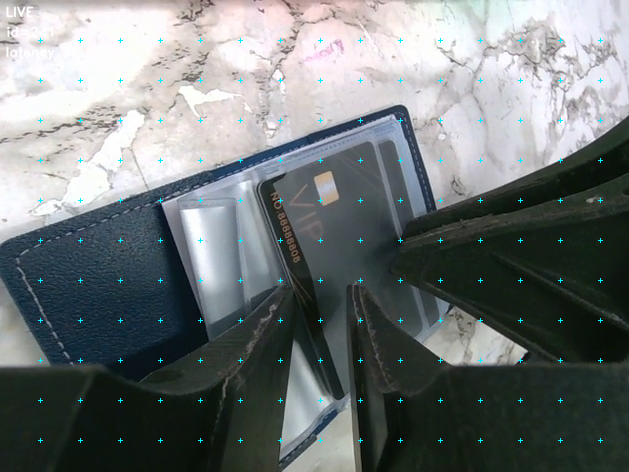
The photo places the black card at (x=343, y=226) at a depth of 168 mm.
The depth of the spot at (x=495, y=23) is 257 mm.
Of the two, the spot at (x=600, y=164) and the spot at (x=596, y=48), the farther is the spot at (x=596, y=48).
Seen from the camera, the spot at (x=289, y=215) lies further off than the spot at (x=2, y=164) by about 47 mm.
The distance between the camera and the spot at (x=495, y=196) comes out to 156 mm.
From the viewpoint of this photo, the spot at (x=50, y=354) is 109 mm away.
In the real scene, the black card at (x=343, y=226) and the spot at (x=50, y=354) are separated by 103 mm, point to point.
